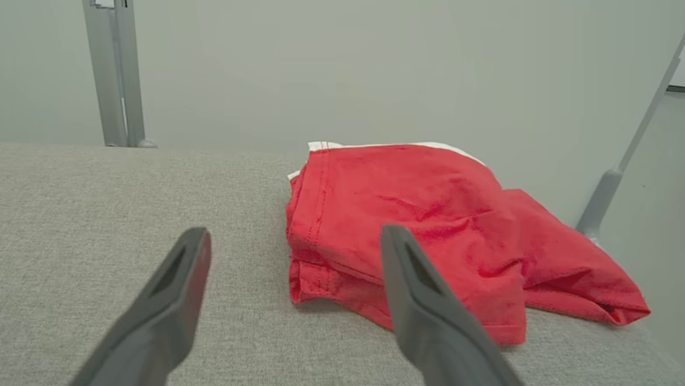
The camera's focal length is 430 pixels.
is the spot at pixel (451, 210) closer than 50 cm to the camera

yes

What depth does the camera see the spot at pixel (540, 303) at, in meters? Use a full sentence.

The z-distance from the camera to the spot at pixel (540, 303) is 0.314 m.

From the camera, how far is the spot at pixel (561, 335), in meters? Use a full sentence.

The spot at pixel (561, 335) lies at roughly 0.299 m from the camera.

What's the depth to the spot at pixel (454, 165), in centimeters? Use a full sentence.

The range from the camera to the spot at pixel (454, 165) is 32.1 cm.

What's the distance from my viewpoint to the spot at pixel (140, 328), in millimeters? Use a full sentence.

The z-distance from the camera to the spot at pixel (140, 328) is 73 mm.

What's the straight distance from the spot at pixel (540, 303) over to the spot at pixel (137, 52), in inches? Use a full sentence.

The segment joining the spot at pixel (540, 303) and the spot at pixel (137, 52) has a length of 24.0 in.

